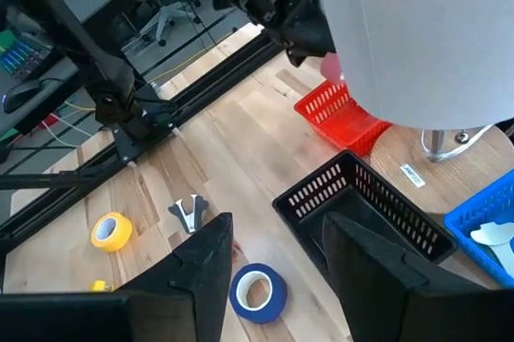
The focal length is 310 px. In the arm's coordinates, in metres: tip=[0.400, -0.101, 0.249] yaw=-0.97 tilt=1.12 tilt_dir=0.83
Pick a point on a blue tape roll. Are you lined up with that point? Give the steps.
Blue tape roll: pixel (261, 314)
Where the gripper would land if lowered straight down: below the picture
Gap right in the picture ≈ -0.107 m
Gap up in the picture ≈ 0.039 m
Picture right, in the arm's axes = (cos(yaw), sin(yaw)) = (cos(-0.97), sin(-0.97)) = (0.565, -0.825)
Picture up, in the arm's axes = (-sin(yaw), cos(yaw)) = (0.825, 0.565)
Move = gap right · picture right + gap up · picture up = -0.107 · (0.565, -0.825) + 0.039 · (0.825, 0.565) = (-0.028, 0.110) m
New position = tip + move = (0.400, -0.101) + (-0.028, 0.110) = (0.372, 0.009) m
Length of the move = √((-0.028)² + 0.110²) = 0.114 m
Lined up (within 0.02 m)? 0.114 ≥ 0.02, so no
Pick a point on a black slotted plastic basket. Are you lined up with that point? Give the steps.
Black slotted plastic basket: pixel (344, 188)
Where the gripper would land if lowered straight down: below the picture
Gap right in the picture ≈ 0.004 m
Gap up in the picture ≈ 0.177 m
Picture right, in the arm's axes = (cos(yaw), sin(yaw)) = (cos(-0.97), sin(-0.97)) = (0.565, -0.825)
Picture up, in the arm's axes = (-sin(yaw), cos(yaw)) = (0.825, 0.565)
Move = gap right · picture right + gap up · picture up = 0.004 · (0.565, -0.825) + 0.177 · (0.825, 0.565) = (0.148, 0.097) m
New position = tip + move = (0.400, -0.101) + (0.148, 0.097) = (0.548, -0.004) m
Length of the move = √(0.148² + 0.097²) = 0.177 m
Lined up (within 0.02 m)? 0.177 ≥ 0.02, so no
